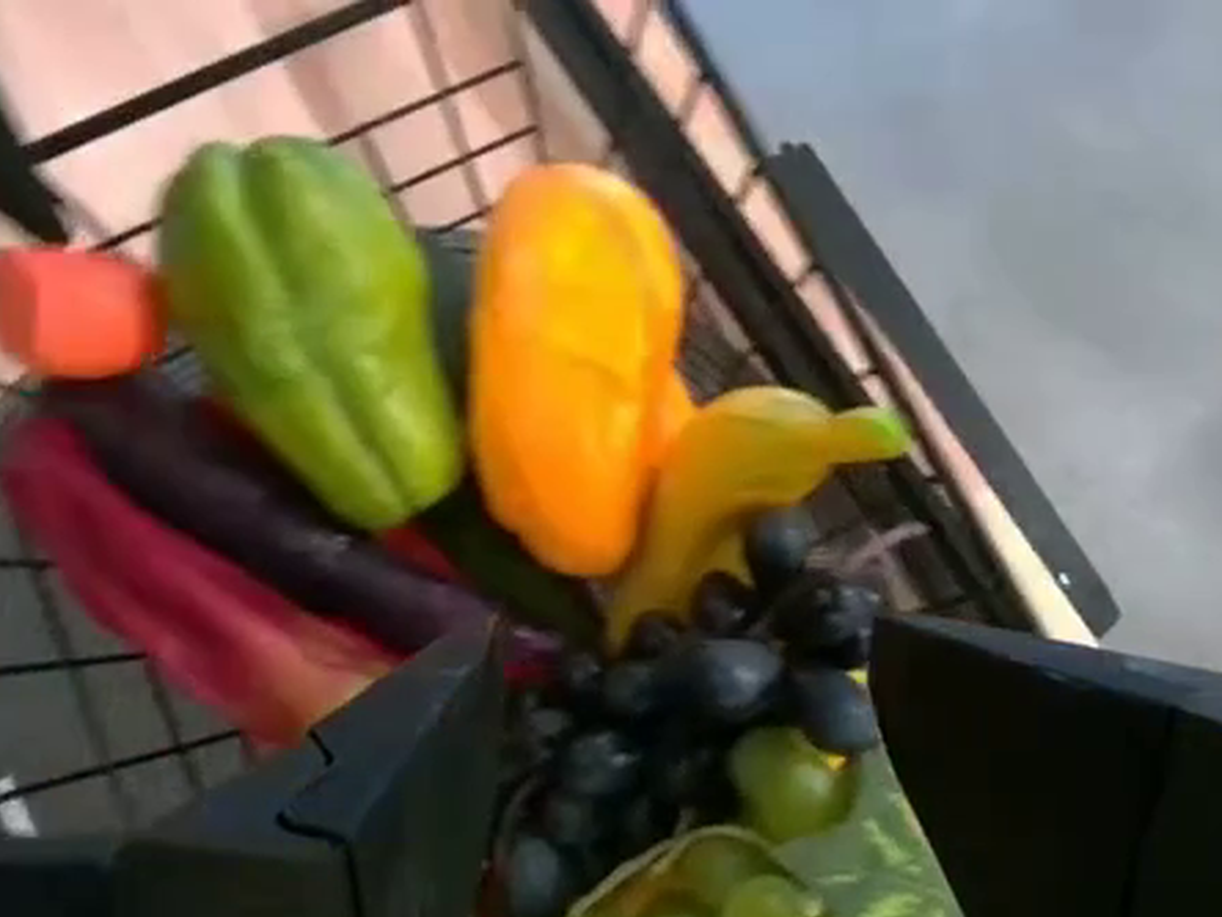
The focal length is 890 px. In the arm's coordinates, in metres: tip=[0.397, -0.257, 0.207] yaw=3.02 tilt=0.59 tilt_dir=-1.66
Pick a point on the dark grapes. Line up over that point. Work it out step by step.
Dark grapes: pixel (692, 700)
Spot straight below the gripper: (663, 678)
Gap right in the picture ≈ 0.007 m
Gap up in the picture ≈ -0.005 m
Picture right, in the arm's axes = (cos(yaw), sin(yaw)) = (cos(3.02), sin(3.02)) = (-0.993, 0.121)
Picture up, in the arm's axes = (-sin(yaw), cos(yaw)) = (-0.121, -0.993)
Move = gap right × picture right + gap up × picture up = 0.007 × (-0.993, 0.121) + (-0.005) × (-0.121, -0.993) = (-0.006, 0.006) m
Target = tip + move = (0.397, -0.257) + (-0.006, 0.006) = (0.391, -0.251) m
Length of the move = √((-0.006)² + 0.006²) = 0.008 m
Lined up to begin with (within 0.02 m)? 0.008 < 0.02, so yes
